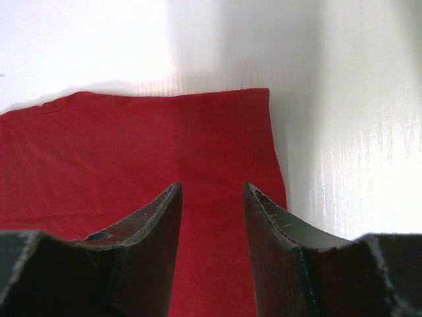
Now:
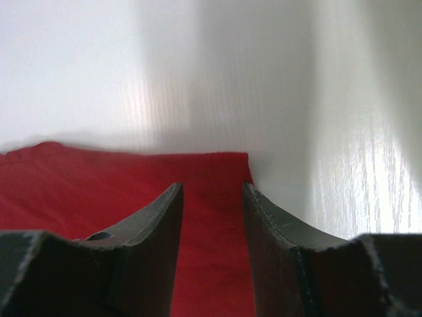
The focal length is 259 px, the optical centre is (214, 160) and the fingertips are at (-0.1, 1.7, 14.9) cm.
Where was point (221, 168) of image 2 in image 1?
[243, 104]
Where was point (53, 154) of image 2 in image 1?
[86, 101]
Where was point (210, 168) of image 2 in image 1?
[232, 104]
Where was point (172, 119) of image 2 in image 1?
[198, 61]
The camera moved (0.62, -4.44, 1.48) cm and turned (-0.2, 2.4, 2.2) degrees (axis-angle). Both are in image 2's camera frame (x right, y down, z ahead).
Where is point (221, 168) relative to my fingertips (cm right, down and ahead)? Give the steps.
Match in image 1: (243, 104)
Lens distortion: small
With the camera's turn undone = (243, 104) rotated by (0.2, -2.4, -2.2) degrees = (230, 102)
Parallax in y = 102 - 168 = -66 px
Pixels from centre = 102 - 160 = -58 px
Depth = (focal length * move down - pixels from centre * move ahead) / parallax = (259 * (-4.44) - (-58) * 1.48) / (-66) = (-1149.96 - (-85.84)) / (-66) = -1064.12 / (-66) = 16.1 cm
Right of the camera = (x - centre x) * depth / focal length = (221 - 214) * 16.1 / 259 = 0.4 cm
Down from the camera = (y - centre y) * depth / focal length = (168 - 160) * 16.1 / 259 = 0.5 cm
Offset = (right, down, depth) - fingertips = (0.4, 0.5, 16.1) - (-0.1, 1.7, 14.9) = (0.5, -1.2, 1.2) cm
Would the fingertips close on that exact spot? no
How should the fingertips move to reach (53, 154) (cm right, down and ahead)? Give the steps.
Match in image 1: (86, 101)
Lens distortion: small
With the camera's turn undone = (86, 101) rotated by (0.2, -2.4, -2.2) degrees = (70, 104)
Parallax in y = 104 - 154 = -50 px
Pixels from centre = 104 - 160 = -56 px
Depth = (focal length * move down - pixels from centre * move ahead) / parallax = (259 * (-4.44) - (-56) * 1.48) / (-50) = (-1149.96 - (-82.88)) / (-50) = -1067.08 / (-50) = 21.3 cm
Right of the camera = (x - centre x) * depth / focal length = (53 - 214) * 21.3 / 259 = -13.2 cm
Down from the camera = (y - centre y) * depth / focal length = (154 - 160) * 21.3 / 259 = -0.5 cm
Offset = (right, down, depth) - fingertips = (-13.2, -0.5, 21.3) - (-0.1, 1.7, 14.9) = (-13.1, -2.2, 6.4) cm
Would the fingertips close on that exact spot? no
